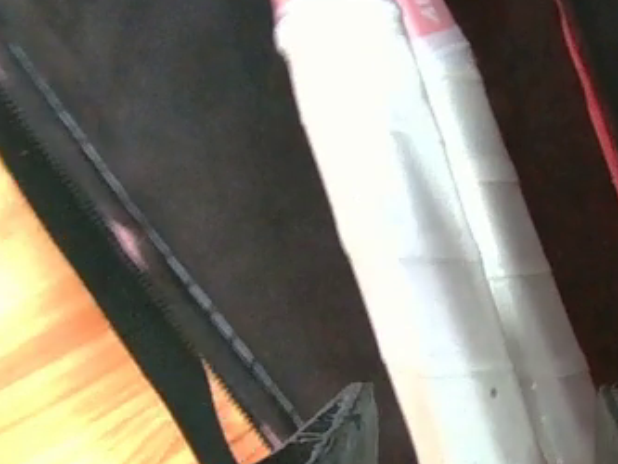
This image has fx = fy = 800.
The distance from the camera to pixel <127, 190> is 249 millimetres.
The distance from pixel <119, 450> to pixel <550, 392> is 153 millimetres.
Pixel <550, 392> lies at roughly 144 millimetres from the camera.
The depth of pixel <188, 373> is 262 millimetres.
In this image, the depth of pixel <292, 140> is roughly 260 millimetres.
